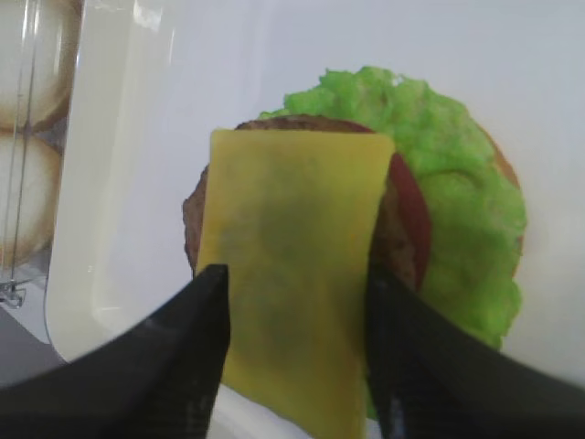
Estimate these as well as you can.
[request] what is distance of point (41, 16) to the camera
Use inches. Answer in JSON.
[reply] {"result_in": 9.3}
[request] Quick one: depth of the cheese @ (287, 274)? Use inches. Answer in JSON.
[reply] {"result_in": 5.1}
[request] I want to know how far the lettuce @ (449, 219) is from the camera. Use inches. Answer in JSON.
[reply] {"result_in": 5.4}
